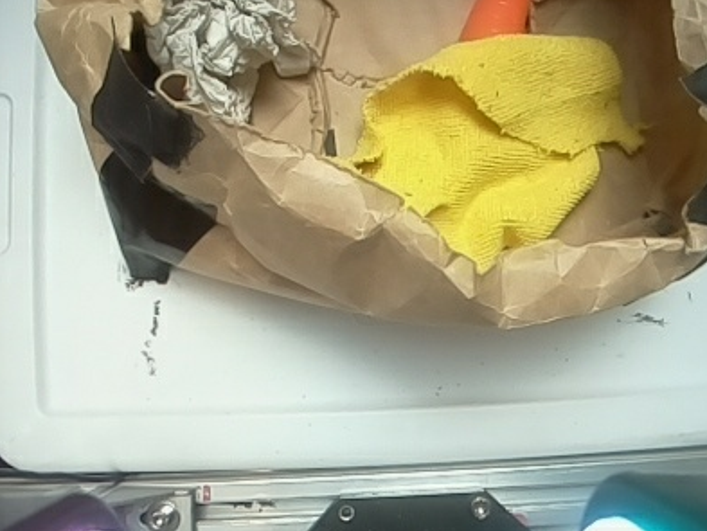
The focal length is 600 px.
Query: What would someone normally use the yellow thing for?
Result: It looks like a cloth, which is normally used for wiping or cleaning surfaces.
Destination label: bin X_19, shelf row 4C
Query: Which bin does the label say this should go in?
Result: Bin X_19
Query: Report the depth value at the point at 0,157. Don't use digits.
Result: twenty-nine centimetres
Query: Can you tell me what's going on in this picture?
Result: An open brown paper bag with black tape on its side sits on a white surface. Inside it are a yellow cloth, some crumpled pale material and part of something orange. Metal and black hardware runs along the bottom of the view.
Query: Looking at this photo, what's the depth of the tabletop at 387,386? Don't use digits.
Result: twenty-seven centimetres
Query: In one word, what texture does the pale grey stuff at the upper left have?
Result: Crumpled
